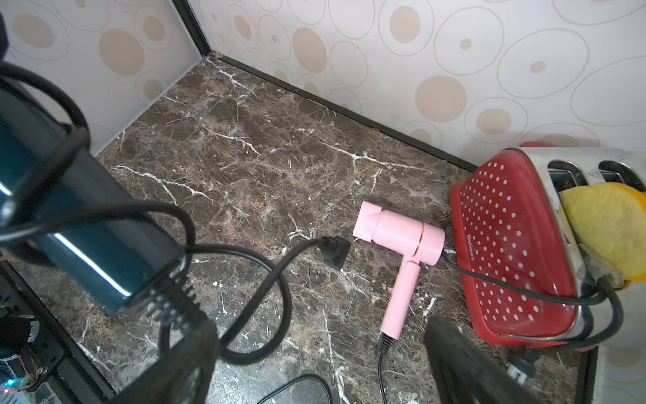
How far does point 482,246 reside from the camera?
0.368 metres

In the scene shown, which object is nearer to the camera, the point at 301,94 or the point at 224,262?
the point at 224,262

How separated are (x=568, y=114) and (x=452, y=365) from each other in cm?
50.9

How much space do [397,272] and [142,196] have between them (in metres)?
0.608

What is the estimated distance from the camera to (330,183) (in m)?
0.528

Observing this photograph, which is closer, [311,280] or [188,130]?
[311,280]

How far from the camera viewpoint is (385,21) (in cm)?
42.6

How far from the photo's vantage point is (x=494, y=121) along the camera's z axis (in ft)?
1.490

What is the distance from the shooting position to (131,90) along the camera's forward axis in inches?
26.37

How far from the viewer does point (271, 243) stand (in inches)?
18.92

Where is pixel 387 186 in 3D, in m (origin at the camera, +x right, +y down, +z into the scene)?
(0.149, -0.030, 0.517)

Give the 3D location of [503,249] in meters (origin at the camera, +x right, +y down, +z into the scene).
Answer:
(0.259, 0.065, 0.321)

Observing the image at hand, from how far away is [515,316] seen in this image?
30.3cm

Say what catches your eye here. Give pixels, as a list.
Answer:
- plug (334, 251)

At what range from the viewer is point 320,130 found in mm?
593

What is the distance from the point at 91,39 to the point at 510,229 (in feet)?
3.147

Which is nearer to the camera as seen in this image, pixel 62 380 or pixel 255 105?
pixel 62 380

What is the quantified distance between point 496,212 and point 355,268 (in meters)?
0.249
